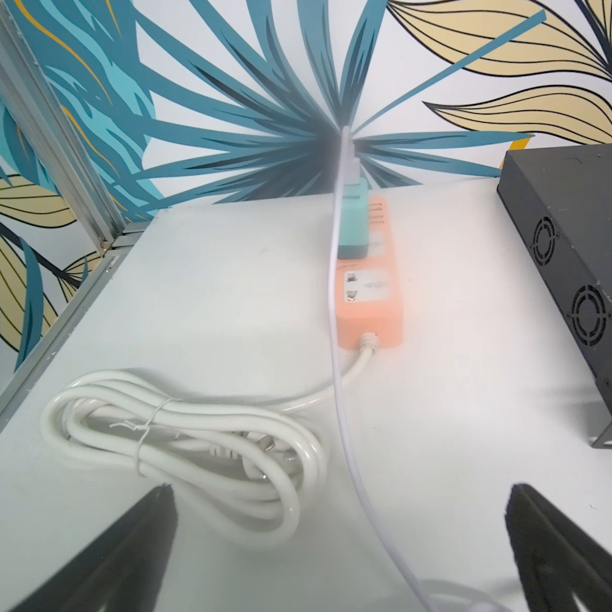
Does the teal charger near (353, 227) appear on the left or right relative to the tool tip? Right for the teal charger near (353, 227).
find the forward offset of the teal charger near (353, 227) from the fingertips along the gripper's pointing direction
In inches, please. It's 7.2 inches.
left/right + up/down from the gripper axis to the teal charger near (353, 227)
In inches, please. The gripper should go 0.4 inches right and 0.9 inches up.
